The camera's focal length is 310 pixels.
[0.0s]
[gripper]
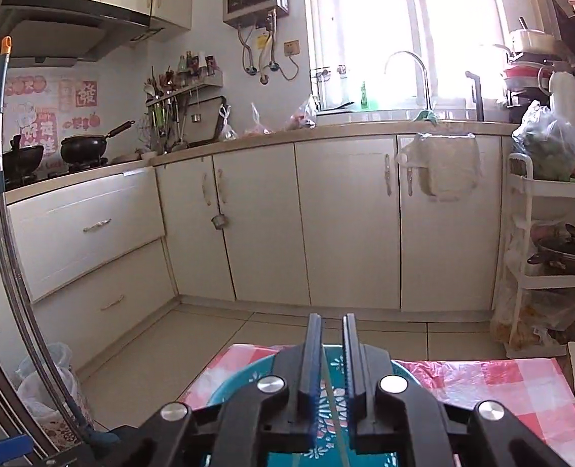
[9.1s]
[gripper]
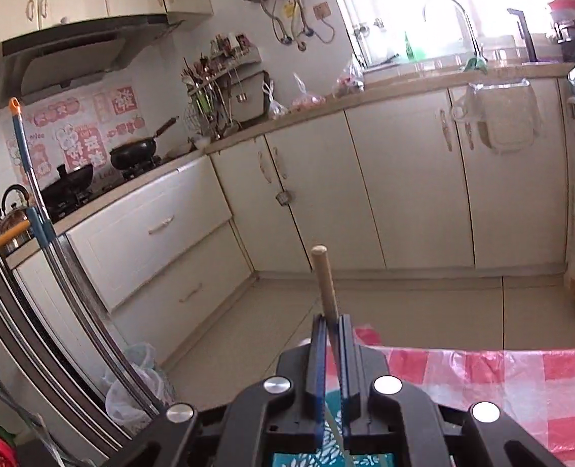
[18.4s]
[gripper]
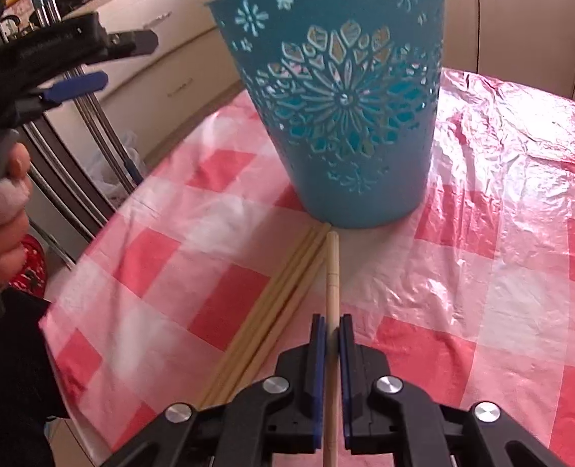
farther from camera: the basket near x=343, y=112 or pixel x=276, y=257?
Pixel x=276, y=257.
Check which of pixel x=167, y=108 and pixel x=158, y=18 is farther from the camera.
Pixel x=167, y=108.
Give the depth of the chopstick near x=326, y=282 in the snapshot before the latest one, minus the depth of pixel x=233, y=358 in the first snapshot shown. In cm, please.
-32.6 cm.
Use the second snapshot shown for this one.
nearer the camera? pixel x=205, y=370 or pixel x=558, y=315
Pixel x=558, y=315.
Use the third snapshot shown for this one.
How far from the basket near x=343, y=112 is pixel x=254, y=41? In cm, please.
5.2 cm.
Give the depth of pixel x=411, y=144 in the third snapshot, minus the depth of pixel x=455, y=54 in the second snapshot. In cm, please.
-99.1 cm.
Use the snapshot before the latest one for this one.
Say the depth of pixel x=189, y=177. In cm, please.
133.3 cm.
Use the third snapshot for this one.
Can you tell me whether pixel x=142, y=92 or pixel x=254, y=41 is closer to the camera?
Pixel x=254, y=41.
